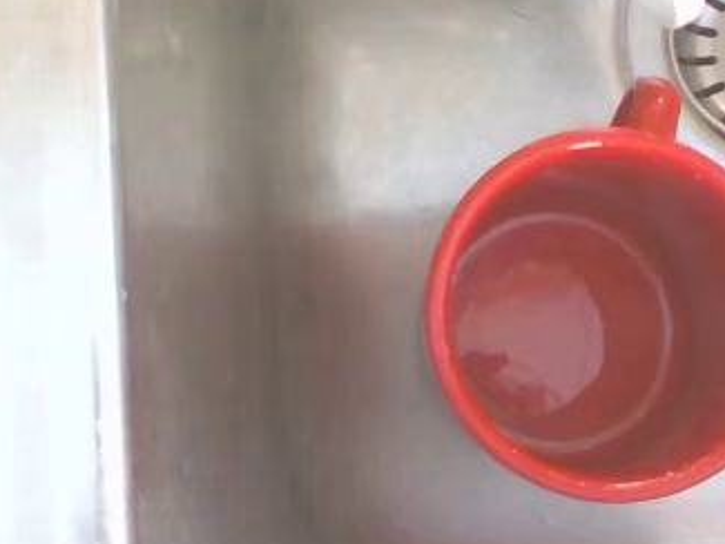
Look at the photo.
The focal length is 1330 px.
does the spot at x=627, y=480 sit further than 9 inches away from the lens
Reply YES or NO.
YES
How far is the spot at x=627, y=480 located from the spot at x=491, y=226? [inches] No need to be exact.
4 inches or so.
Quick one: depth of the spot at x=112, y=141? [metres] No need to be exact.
Looks like 0.23 metres.
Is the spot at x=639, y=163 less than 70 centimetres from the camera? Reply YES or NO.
YES
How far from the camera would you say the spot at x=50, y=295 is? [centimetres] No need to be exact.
The depth is 22 centimetres.
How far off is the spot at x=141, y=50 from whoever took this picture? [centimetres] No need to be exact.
25 centimetres, roughly.
